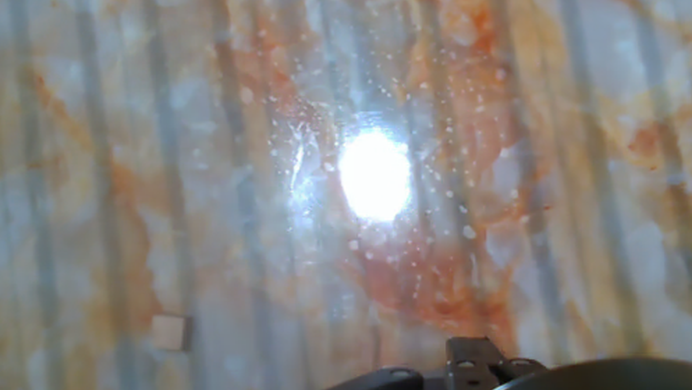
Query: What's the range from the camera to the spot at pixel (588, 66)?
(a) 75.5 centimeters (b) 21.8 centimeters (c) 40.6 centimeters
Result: c
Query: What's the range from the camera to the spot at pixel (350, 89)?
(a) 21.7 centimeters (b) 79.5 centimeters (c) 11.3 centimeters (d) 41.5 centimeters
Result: d
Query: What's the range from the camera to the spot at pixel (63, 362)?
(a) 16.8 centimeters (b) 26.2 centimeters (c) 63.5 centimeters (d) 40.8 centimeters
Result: d
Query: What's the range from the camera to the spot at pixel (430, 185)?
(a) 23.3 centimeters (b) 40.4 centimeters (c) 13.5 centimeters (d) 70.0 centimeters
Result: b
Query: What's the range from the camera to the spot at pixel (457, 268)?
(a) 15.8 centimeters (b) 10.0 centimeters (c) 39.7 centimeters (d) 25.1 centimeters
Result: c
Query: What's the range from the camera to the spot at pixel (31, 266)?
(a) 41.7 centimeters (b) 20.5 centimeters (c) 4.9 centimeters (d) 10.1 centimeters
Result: a
